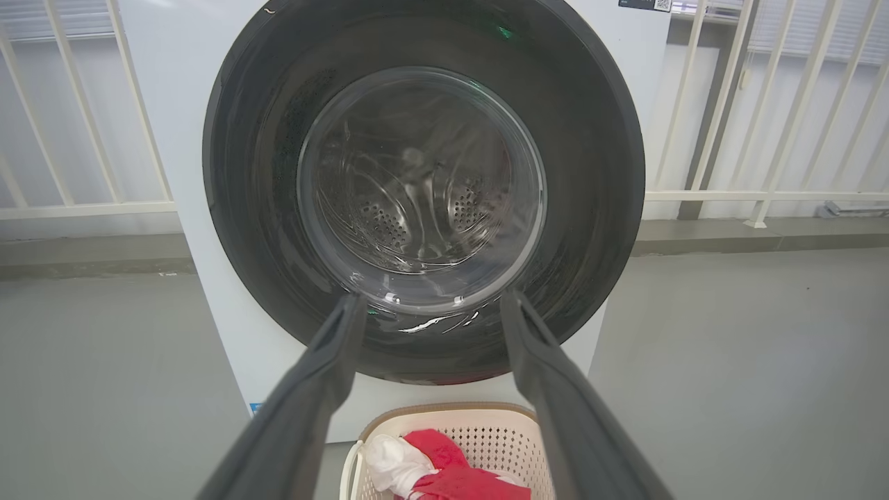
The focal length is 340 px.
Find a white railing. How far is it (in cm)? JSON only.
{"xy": [121, 205], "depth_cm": 127.4}
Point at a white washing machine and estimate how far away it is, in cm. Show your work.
Position in the image: (399, 136)
Endpoints: (181, 220), (637, 220)
Size in the image = 637 - 181 = 456 px
Actual size ~ 55.8 cm
Depth = focal length * actual size / size in the image = 340 * 55.8 / 456 = 41.6 cm
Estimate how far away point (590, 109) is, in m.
0.359
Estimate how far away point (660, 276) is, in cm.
128.0
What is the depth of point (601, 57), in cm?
31.6
